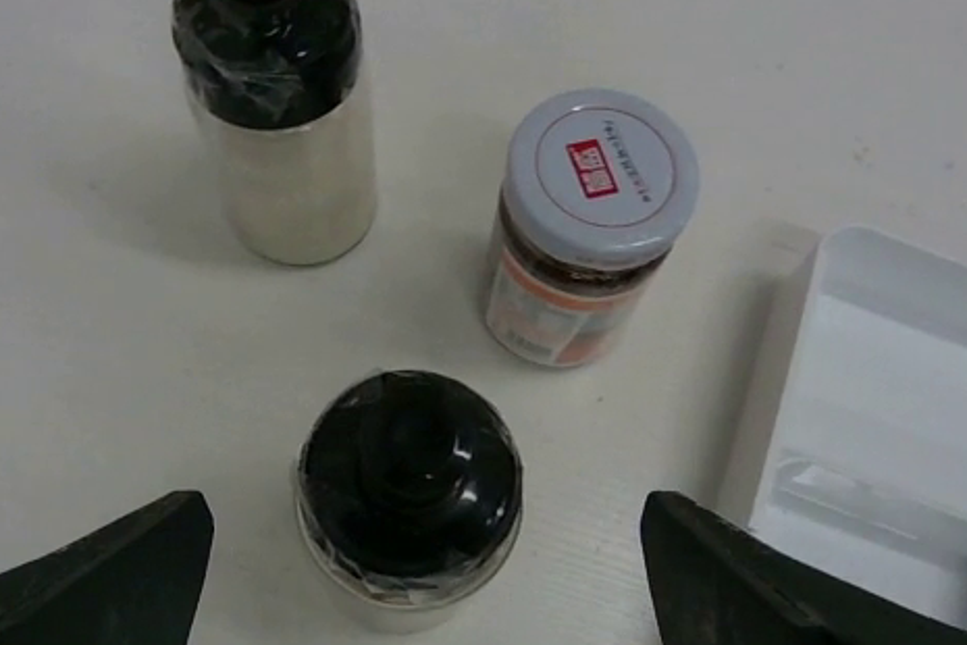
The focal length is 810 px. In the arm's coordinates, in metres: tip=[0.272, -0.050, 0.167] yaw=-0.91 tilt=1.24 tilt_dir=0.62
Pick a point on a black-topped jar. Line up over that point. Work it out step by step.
Black-topped jar: pixel (410, 473)
Where the gripper would land: (410, 558)
Gap right in the picture ≈ -0.001 m
Gap up in the picture ≈ 0.013 m
Picture right, in the arm's axes = (cos(yaw), sin(yaw)) = (cos(-0.91), sin(-0.91)) = (0.614, -0.790)
Picture up, in the arm's axes = (-sin(yaw), cos(yaw)) = (0.790, 0.614)
Move = gap right × picture right + gap up × picture up = -0.001 × (0.614, -0.790) + 0.013 × (0.790, 0.614) = (0.010, 0.009) m
Target = tip + move = (0.272, -0.050) + (0.010, 0.009) = (0.282, -0.041) m
Distance to move = √(0.010² + 0.009²) = 0.013 m
Lined up already (within 0.02 m)? 0.013 < 0.02, so yes
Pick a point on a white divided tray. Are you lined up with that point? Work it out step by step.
White divided tray: pixel (932, 450)
Where the gripper would land: (410, 558)
Gap right in the picture ≈ 0.219 m
Gap up in the picture ≈ 0.067 m
Picture right, in the arm's axes = (cos(yaw), sin(yaw)) = (cos(-0.91), sin(-0.91)) = (0.614, -0.790)
Picture up, in the arm's axes = (-sin(yaw), cos(yaw)) = (0.790, 0.614)
Move = gap right × picture right + gap up × picture up = 0.219 × (0.614, -0.790) + 0.067 × (0.790, 0.614) = (0.187, -0.132) m
Target = tip + move = (0.272, -0.050) + (0.187, -0.132) = (0.459, -0.182) m
Distance to move = √(0.187² + (-0.132)²) = 0.229 m
Lined up (within 0.02 m)? 0.229 ≥ 0.02, so no
